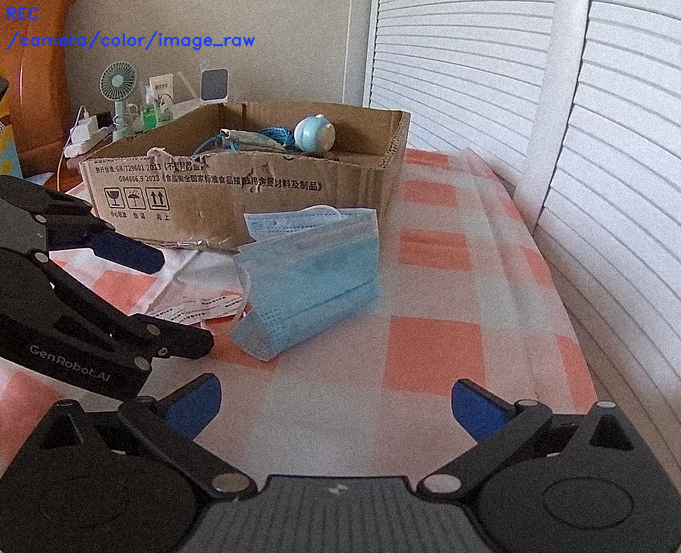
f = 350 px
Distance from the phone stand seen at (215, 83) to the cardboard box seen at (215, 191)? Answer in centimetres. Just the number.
63.7
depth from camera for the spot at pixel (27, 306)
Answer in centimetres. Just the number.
9.1
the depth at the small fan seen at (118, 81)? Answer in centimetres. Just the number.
64.4
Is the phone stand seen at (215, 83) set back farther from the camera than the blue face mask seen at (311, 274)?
Yes.
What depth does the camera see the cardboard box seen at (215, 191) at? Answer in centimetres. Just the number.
22.7
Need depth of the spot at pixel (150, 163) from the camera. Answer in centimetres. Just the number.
22.2
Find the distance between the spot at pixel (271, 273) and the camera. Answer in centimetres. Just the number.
18.7
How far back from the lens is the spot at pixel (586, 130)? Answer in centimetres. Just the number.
27.2
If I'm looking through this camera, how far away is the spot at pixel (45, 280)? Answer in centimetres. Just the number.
10.8
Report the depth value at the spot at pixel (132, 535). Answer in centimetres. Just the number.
3.5
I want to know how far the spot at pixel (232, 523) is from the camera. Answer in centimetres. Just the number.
4.2
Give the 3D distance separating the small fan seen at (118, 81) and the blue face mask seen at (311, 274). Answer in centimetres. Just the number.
83.0
